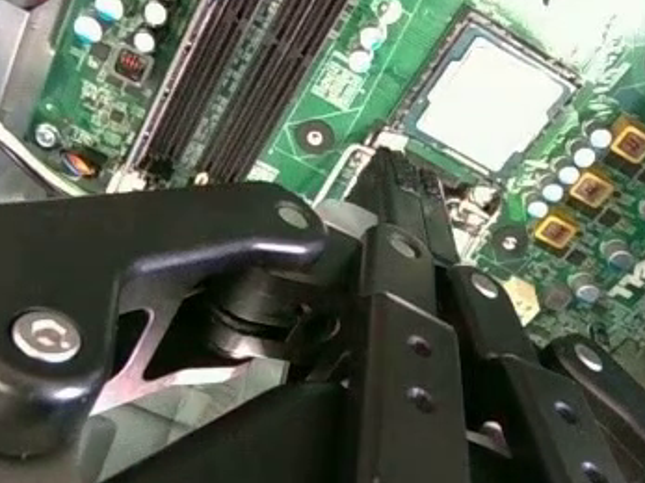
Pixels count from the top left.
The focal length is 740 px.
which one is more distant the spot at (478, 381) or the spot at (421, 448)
spot at (478, 381)

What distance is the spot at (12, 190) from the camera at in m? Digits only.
0.265

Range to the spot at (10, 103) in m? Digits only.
0.240

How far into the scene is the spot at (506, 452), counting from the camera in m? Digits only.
0.092

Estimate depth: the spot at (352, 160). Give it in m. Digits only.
0.233

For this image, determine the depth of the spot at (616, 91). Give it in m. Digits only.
0.217

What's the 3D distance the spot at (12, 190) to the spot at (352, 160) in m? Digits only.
0.125

